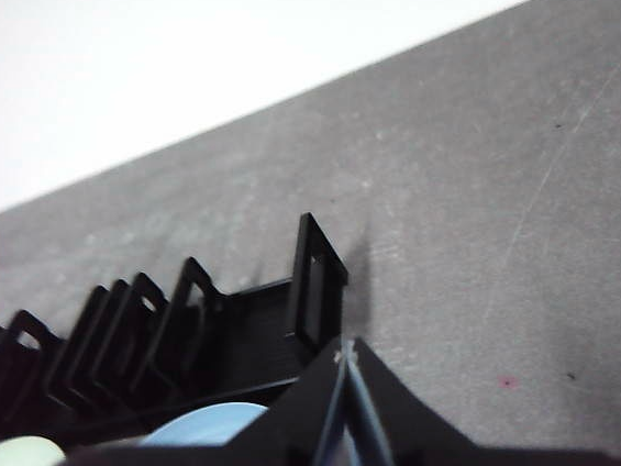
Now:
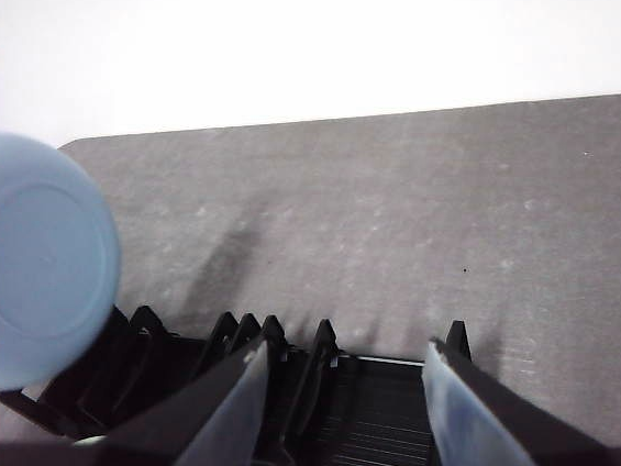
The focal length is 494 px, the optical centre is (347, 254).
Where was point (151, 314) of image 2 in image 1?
[28, 317]
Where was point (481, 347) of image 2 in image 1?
[352, 251]
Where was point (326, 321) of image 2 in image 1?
[192, 260]
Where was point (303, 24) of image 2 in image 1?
[150, 45]
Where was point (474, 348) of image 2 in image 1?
[346, 253]
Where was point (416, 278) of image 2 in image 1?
[291, 222]
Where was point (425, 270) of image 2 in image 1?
[298, 213]
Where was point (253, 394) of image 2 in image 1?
on the gripper
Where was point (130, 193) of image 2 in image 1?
[22, 248]
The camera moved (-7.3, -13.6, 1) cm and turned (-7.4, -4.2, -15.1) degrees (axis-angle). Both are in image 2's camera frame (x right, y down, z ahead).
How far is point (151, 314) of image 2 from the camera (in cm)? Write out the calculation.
Same point in image 1: (28, 317)
Lens distortion: small
Without the rotation = (28, 317) rotated by (7.4, 4.2, 15.1) degrees = (79, 175)
Disparity in y = 175 - 314 = -139 px
Pixels from centre = 175 - 254 = -79 px
Depth = (focal length * move down - pixels from centre * move ahead) / disparity = (494 * (-13.6) - (-79) * 1) / (-139) = (-6718.4 - (-79)) / (-139) = -6639.4 / (-139) = 47.8 cm
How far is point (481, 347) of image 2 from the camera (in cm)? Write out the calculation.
Same point in image 1: (352, 251)
Lens distortion: small
Without the rotation = (352, 251) rotated by (7.4, 4.2, 15.1) degrees = (397, 194)
Disparity in y = 194 - 347 = -153 px
Pixels from centre = 194 - 254 = -60 px
Depth = (focal length * move down - pixels from centre * move ahead) / disparity = (494 * (-13.6) - (-60) * 1) / (-153) = (-6718.4 - (-60)) / (-153) = -6658.4 / (-153) = 43.5 cm
